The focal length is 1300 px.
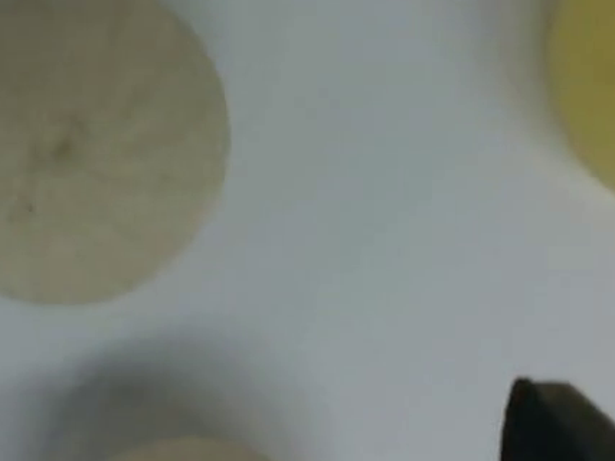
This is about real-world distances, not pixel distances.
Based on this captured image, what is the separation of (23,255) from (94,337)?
0.127 feet

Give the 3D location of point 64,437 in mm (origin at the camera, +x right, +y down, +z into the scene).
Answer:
(-44, 37, 234)

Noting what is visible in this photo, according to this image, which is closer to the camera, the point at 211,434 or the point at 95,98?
the point at 95,98

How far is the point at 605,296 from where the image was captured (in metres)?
0.25

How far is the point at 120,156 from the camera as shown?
198 millimetres

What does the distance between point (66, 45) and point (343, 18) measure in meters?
0.06

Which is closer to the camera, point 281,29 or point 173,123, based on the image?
point 173,123

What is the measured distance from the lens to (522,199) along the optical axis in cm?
24.6

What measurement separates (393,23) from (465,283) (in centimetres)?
5.0

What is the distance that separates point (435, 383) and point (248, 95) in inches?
2.51

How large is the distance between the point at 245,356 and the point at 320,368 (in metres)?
0.01

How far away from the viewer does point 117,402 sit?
23.5 centimetres

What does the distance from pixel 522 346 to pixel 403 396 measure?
2.4 cm

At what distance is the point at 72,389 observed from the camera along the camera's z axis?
234mm

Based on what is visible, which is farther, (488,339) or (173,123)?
(488,339)

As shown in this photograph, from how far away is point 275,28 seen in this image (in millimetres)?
233

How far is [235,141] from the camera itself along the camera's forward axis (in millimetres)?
234

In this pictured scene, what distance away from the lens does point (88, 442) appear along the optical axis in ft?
0.77

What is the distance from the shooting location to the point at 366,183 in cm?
24.0

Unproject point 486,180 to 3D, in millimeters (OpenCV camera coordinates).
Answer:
(33, -9, 244)

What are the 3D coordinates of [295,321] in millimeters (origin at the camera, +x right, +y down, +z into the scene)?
(-2, 17, 240)
